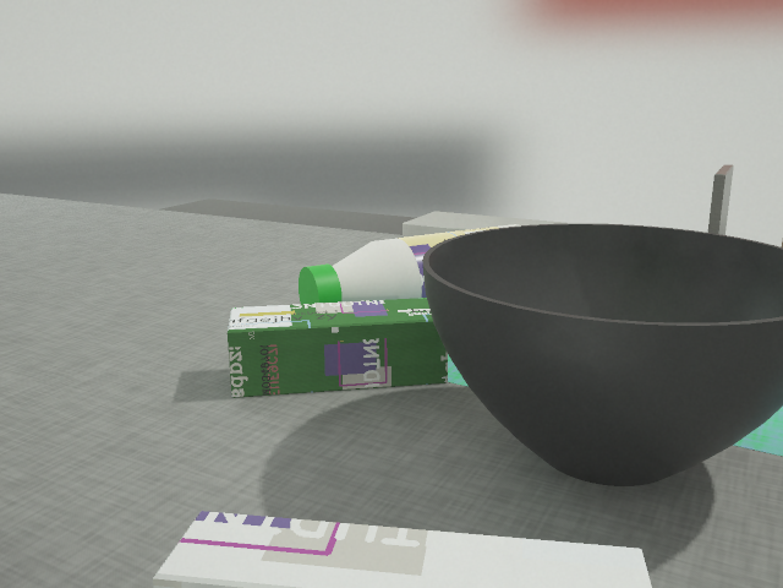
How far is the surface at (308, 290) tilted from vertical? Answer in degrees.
0 deg.
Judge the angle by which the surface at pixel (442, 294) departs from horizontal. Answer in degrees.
84 deg.
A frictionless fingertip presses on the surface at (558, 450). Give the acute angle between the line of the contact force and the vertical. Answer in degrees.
49 deg.
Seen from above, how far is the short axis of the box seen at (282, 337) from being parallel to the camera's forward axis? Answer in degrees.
9 deg.
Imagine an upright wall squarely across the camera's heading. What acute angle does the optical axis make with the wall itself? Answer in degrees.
74 deg.
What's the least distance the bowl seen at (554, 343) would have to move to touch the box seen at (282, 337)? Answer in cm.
3 centimeters.
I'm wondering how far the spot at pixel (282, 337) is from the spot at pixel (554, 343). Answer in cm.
15 centimeters.
